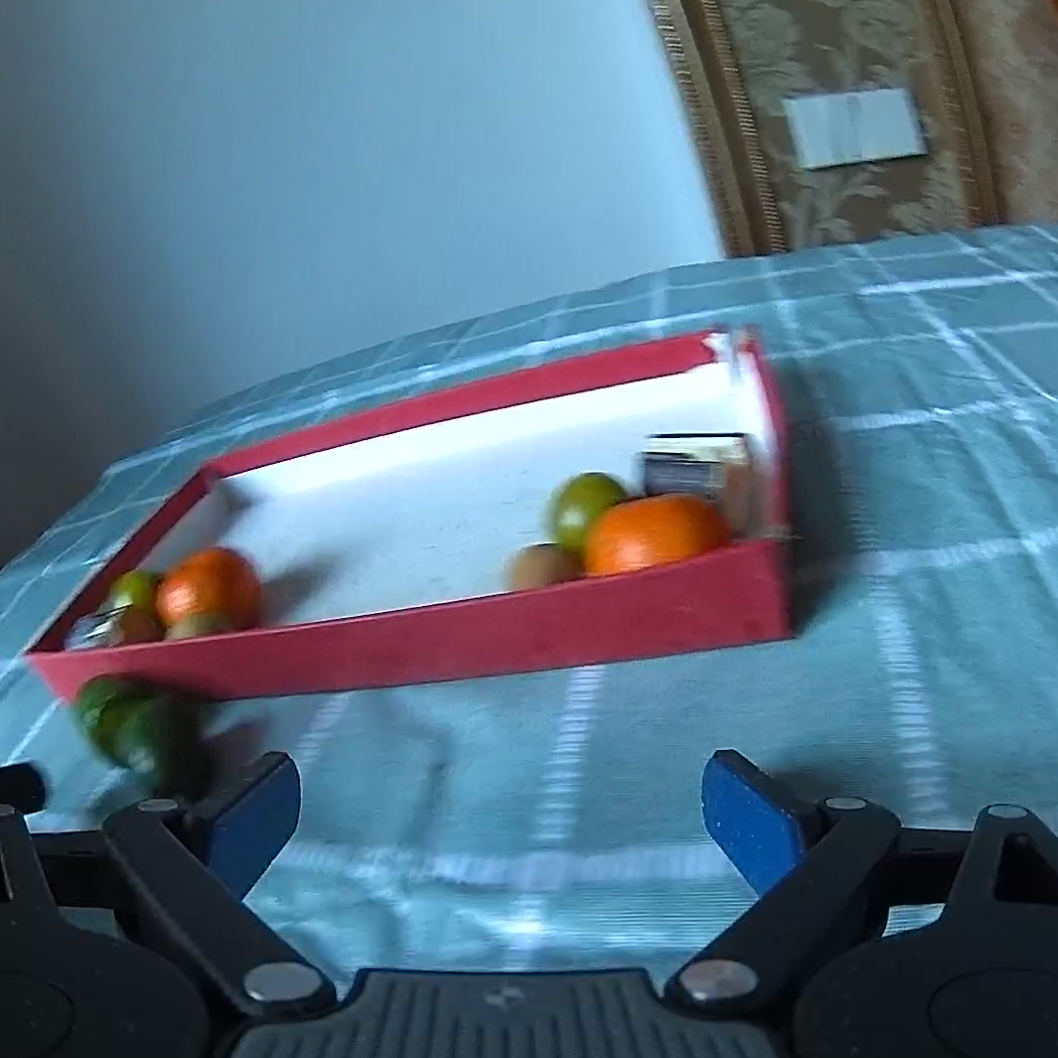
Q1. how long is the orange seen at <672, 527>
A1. approximately 1.6 in

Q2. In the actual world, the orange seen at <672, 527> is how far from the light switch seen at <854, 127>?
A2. approximately 32.0 in

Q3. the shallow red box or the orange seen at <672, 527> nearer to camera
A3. the orange

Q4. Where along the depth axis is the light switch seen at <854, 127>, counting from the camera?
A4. approximately 27.2 in

